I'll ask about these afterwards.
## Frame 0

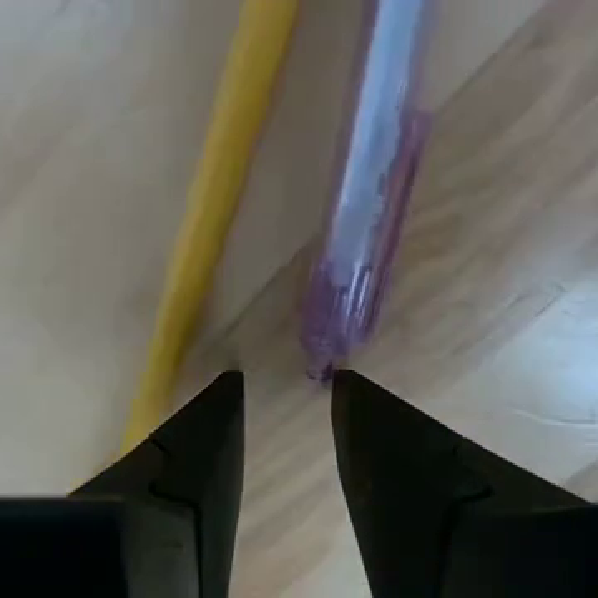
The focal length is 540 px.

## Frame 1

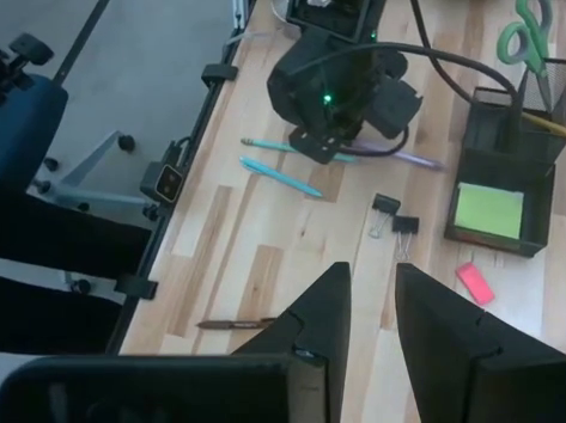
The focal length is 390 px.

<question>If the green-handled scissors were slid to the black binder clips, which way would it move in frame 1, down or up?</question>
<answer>down</answer>
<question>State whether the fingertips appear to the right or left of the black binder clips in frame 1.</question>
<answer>left</answer>
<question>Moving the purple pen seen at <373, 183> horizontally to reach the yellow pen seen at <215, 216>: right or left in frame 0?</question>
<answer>left</answer>
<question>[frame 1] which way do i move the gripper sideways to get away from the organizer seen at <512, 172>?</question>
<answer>left</answer>
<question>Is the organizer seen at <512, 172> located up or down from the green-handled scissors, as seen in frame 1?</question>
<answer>down</answer>
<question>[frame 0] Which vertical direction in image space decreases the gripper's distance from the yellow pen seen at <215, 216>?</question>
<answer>up</answer>
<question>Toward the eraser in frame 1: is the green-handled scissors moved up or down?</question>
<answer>down</answer>
